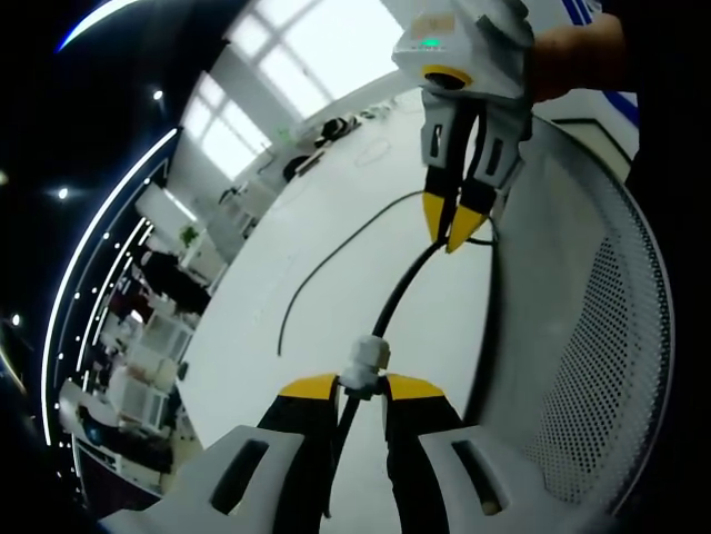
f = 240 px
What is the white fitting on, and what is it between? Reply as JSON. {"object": "white fitting", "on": "black cable", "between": "yellow-tipped gripper fingers"}
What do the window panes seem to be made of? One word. Glass
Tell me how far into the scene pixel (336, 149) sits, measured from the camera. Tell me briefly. That's 50.1 inches.
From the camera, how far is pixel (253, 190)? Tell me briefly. 115.7 inches.
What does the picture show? Two grippers with yellow tips handle a black cable with a white fitting over a white table, beside a perforated light-coloured container in a bright room.
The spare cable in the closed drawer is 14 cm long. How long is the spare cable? The spare cable is 14 cm long.
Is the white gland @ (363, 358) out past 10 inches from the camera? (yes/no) no
